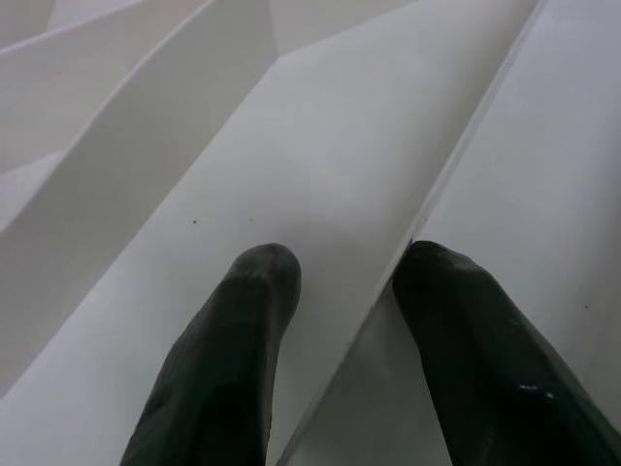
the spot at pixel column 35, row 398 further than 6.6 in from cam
no
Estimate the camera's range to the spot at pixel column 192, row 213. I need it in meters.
roughly 0.13 m
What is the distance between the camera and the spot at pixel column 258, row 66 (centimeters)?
roughly 16 cm
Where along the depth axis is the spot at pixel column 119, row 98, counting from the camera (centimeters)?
roughly 11 cm
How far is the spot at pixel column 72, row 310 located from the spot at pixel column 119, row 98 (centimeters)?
roughly 7 cm
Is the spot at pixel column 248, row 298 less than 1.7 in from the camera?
no
